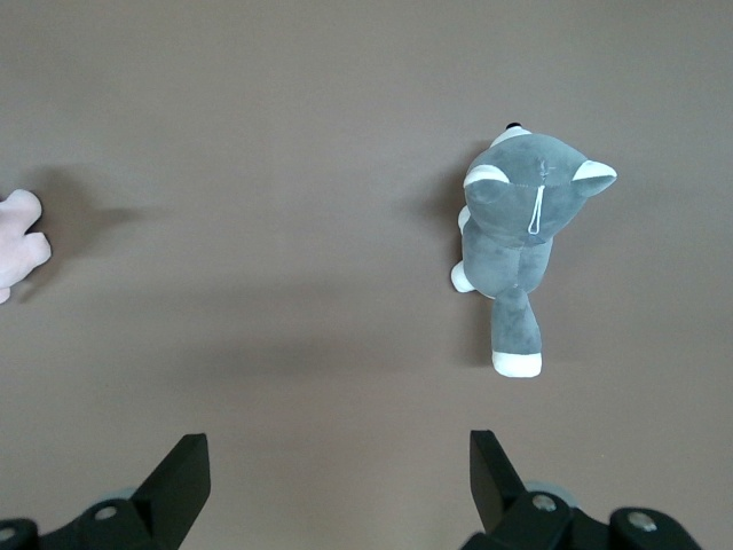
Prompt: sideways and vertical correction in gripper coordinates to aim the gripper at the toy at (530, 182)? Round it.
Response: 16 cm to the right; 12 cm up

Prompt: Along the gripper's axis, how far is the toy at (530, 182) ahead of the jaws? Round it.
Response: 26 cm

